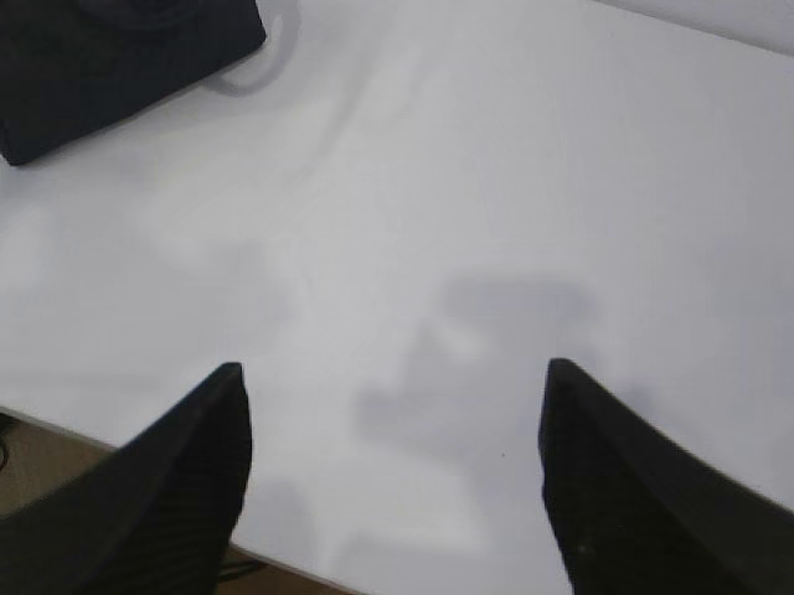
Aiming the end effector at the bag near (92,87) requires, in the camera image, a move up.
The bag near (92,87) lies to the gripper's left.
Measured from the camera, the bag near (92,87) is 0.419 meters away.
